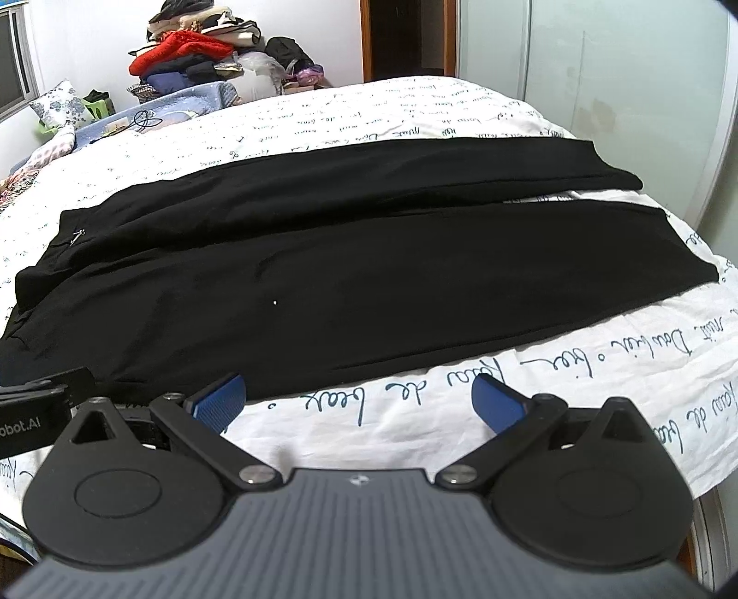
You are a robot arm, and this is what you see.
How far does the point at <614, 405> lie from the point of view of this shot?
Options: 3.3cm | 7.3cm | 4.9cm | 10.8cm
7.3cm
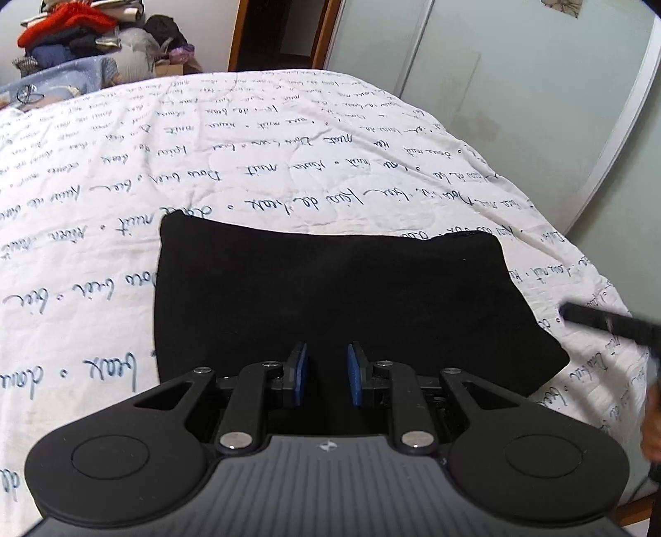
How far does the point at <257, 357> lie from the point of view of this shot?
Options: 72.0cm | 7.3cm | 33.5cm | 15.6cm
15.6cm
